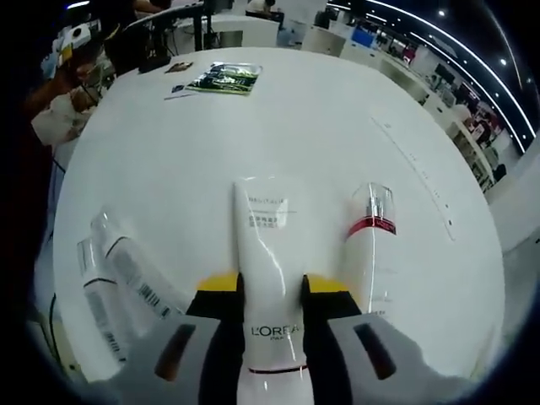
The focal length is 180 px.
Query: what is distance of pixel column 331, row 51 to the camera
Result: About 243.5 cm.
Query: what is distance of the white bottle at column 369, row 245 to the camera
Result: About 12.2 cm.
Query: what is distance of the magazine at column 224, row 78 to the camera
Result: About 27.5 cm.
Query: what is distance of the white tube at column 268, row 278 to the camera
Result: About 10.9 cm.
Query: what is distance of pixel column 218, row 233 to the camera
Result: About 14.3 cm.
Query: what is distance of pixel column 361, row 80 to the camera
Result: About 42.9 cm.
